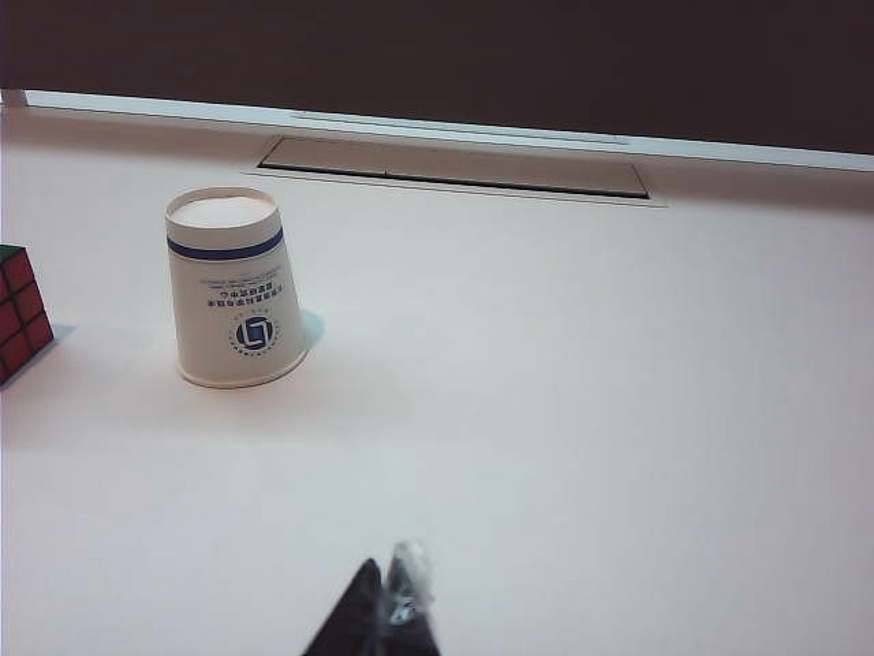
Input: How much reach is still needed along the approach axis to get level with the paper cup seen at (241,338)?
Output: About 20.2 centimetres
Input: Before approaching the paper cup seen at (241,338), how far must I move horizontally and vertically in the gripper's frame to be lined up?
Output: 9.9 centimetres left, 8.9 centimetres down
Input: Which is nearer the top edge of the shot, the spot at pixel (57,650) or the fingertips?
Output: The fingertips
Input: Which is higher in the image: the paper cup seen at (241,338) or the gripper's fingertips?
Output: The paper cup seen at (241,338)
